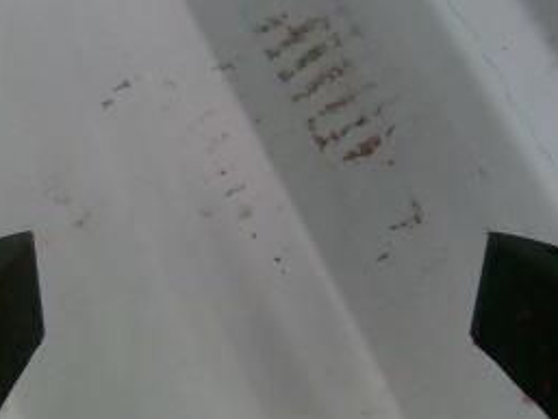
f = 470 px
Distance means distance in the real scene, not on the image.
> Report the point-to-point distance between the spot at (x=105, y=216) and the spot at (x=100, y=122).
4.4 cm
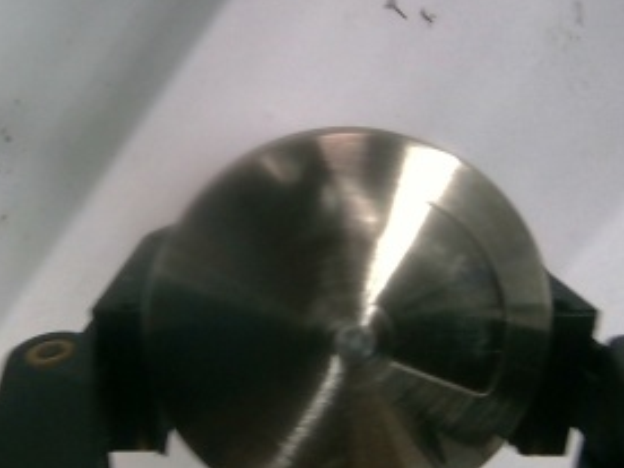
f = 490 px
> Report the point-to-point distance between the spot at (x=267, y=261) and the spot at (x=306, y=399).
2.1 cm
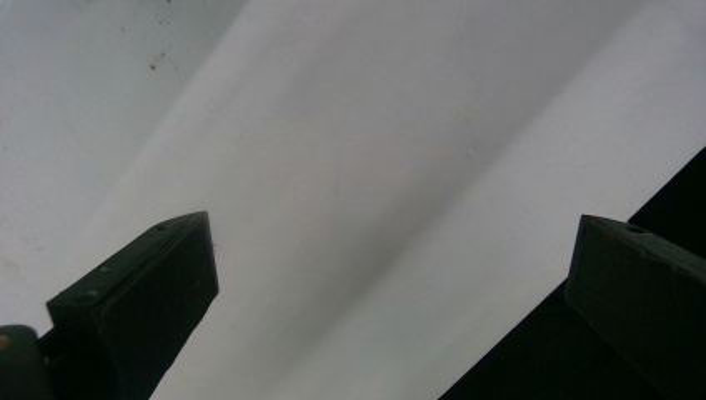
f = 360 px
> Report the point-to-point distance between the spot at (x=527, y=70) and the spot at (x=405, y=252).
11.5 cm
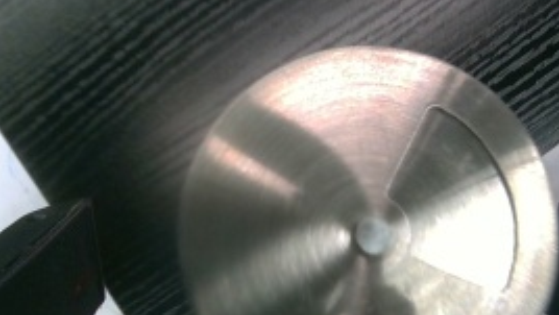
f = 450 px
> Report the point-to-point distance between the spot at (x=11, y=205) and the spot at (x=451, y=11).
37.5 cm
